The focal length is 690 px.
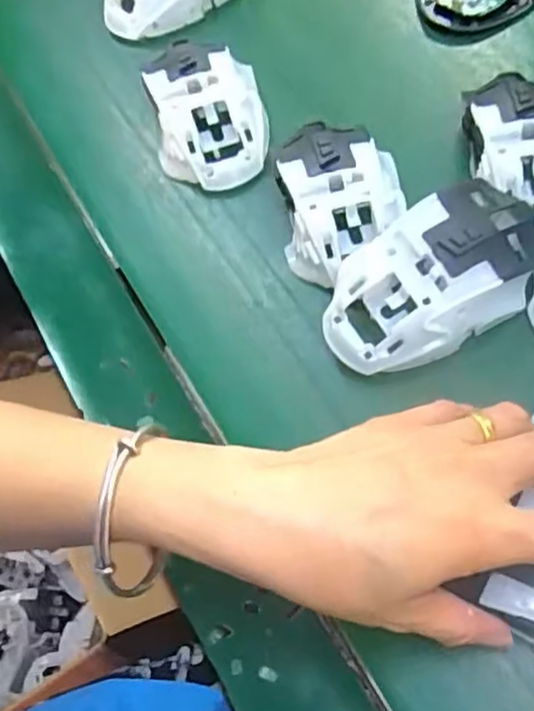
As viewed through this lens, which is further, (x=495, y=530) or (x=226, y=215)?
(x=226, y=215)

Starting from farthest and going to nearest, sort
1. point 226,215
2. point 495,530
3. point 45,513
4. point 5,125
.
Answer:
point 5,125
point 226,215
point 45,513
point 495,530

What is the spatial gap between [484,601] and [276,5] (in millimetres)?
433

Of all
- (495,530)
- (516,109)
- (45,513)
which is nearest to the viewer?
(495,530)

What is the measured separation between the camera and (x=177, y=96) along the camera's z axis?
0.427 m

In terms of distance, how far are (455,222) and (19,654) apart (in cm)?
73.5

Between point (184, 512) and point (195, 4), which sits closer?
point (184, 512)

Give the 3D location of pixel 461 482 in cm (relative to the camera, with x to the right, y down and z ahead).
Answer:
(6.7, 4.4, 22.6)

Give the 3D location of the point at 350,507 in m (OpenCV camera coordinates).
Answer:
(0.028, 0.051, 0.221)

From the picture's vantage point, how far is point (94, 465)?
25.9cm

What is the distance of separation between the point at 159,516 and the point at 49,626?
0.681m

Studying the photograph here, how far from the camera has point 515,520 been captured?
0.218m

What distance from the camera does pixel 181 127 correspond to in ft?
1.396

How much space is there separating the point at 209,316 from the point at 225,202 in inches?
2.87

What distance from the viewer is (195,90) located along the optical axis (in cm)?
42.6

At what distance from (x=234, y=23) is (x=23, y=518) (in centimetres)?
38.1

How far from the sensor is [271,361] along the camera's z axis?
14.70 inches

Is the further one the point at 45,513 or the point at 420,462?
the point at 45,513

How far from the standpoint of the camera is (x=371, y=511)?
0.221 metres

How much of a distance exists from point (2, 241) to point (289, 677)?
31.2 cm

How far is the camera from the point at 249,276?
39.2cm

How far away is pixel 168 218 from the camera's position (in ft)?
1.413

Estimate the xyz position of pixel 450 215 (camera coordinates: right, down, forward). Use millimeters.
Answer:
(85, -63, 322)
